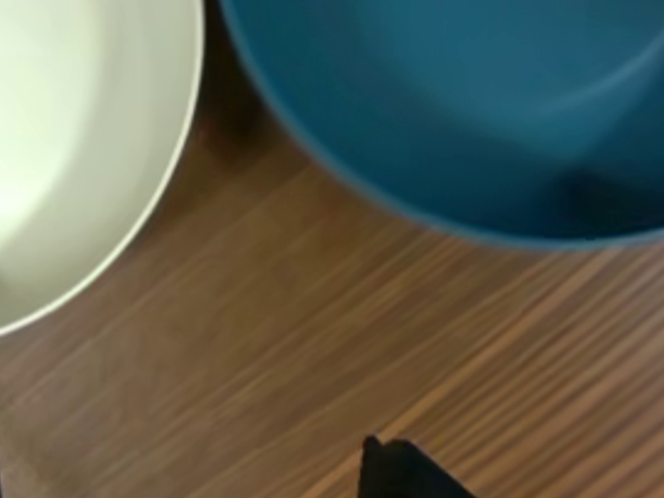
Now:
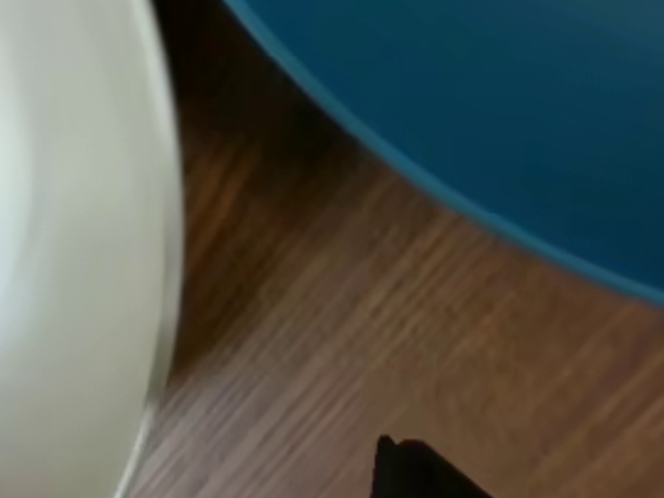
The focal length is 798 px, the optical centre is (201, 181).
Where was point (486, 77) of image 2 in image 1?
[330, 101]
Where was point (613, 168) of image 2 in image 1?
[373, 150]
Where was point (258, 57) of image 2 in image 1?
[227, 73]
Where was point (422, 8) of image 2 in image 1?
[311, 65]
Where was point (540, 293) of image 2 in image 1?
[336, 224]
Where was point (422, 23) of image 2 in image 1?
[309, 70]
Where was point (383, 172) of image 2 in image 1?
[274, 146]
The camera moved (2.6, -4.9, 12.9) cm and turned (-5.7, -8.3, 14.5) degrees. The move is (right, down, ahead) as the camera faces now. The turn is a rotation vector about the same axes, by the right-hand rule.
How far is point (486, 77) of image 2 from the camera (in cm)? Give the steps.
Match in image 1: (330, 101)
Lens distortion: small
Corrected for the turn = (330, 101) rotated by (5.7, 8.3, -14.5) degrees = (418, -30)
Parallax in y = -30 − 77 = -107 px
Pixels from centre = -30 − 181 = -211 px
Depth = (focal length × move down − pixels from centre × move ahead) / parallax = (798 × (-4.9) − (-211) × 12.9) / (-107) = (-3910.2 − (-2721.9)) / (-107) = -1188.3 / (-107) = 11.1 cm
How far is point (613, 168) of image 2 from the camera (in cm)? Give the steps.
Match in image 1: (373, 150)
Lens distortion: small
Corrected for the turn = (373, 150) rotated by (5.7, 8.3, -14.5) degrees = (476, 8)
Parallax in y = 8 − 168 = -160 px
Pixels from centre = 8 − 181 = -173 px
Depth = (focal length × move down − pixels from centre × move ahead) / parallax = (798 × (-4.9) − (-173) × 12.9) / (-160) = (-3910.2 − (-2231.7)) / (-160) = -1678.5 / (-160) = 10.5 cm
